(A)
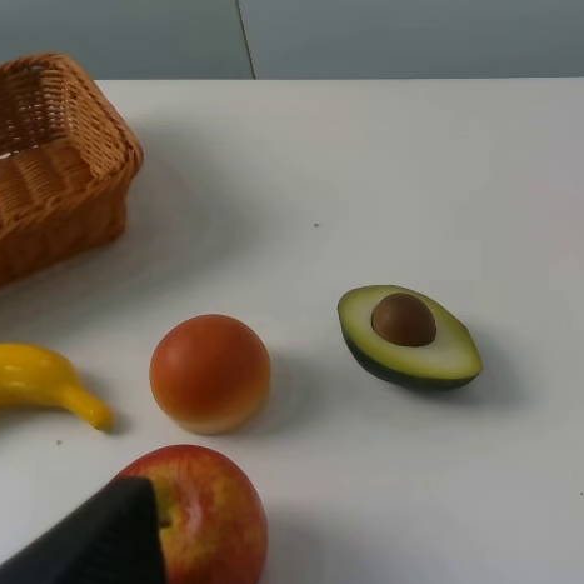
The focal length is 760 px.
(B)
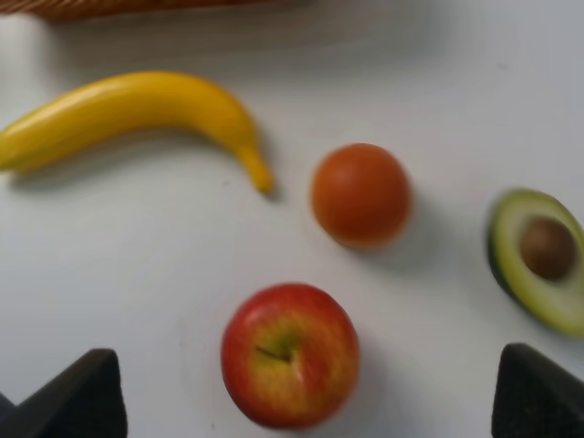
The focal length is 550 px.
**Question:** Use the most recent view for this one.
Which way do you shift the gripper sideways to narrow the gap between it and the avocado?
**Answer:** Right

